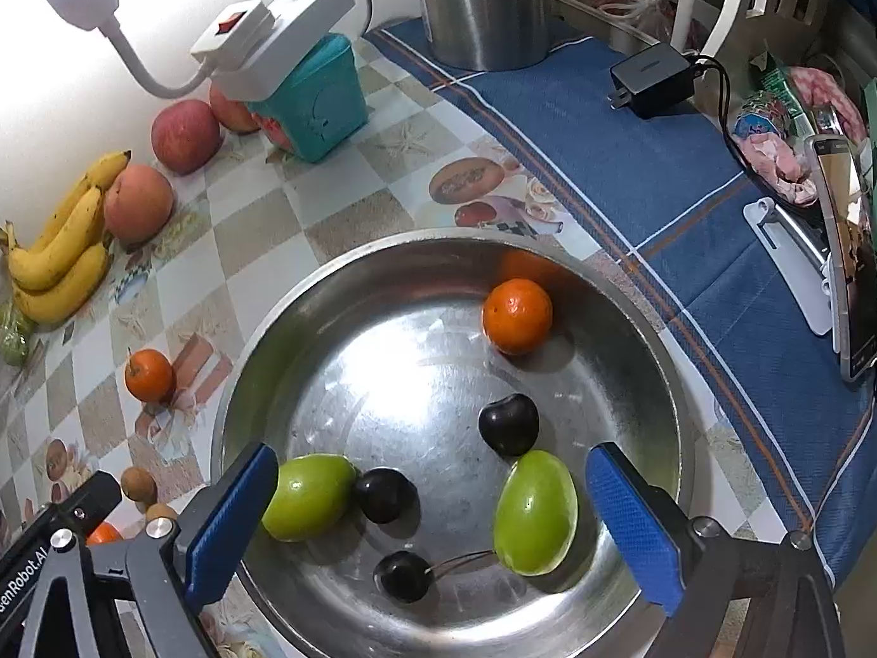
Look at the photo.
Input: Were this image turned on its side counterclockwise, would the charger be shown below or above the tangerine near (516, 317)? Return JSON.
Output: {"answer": "above"}
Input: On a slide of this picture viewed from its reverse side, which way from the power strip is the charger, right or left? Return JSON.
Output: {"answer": "left"}
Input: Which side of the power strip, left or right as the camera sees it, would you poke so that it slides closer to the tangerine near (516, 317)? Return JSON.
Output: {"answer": "left"}
